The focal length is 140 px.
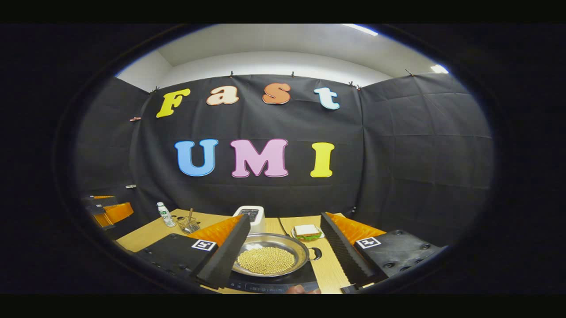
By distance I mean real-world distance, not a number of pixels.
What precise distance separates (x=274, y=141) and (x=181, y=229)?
83.9cm

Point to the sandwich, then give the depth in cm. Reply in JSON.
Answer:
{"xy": [307, 231], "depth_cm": 55.7}

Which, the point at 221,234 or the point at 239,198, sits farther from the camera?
the point at 239,198

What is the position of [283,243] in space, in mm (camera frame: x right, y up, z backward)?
(1, -316, -433)

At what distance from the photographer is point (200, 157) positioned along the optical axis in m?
0.834

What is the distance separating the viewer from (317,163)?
0.880 meters

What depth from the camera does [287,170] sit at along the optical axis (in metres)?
0.872

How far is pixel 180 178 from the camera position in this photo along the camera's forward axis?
0.801 m

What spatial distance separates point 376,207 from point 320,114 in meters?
0.891

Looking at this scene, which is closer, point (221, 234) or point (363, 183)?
point (221, 234)

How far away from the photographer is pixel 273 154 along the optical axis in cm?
85.1

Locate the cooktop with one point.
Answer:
(283,282)

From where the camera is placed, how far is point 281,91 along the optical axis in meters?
0.792

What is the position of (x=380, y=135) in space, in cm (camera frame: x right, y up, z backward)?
(70.5, 28.4, -73.9)

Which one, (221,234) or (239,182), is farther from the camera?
(239,182)

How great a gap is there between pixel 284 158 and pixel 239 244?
778 millimetres

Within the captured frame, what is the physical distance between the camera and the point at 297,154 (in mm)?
862

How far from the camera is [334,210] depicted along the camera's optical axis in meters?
0.944

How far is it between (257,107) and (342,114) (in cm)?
62.2
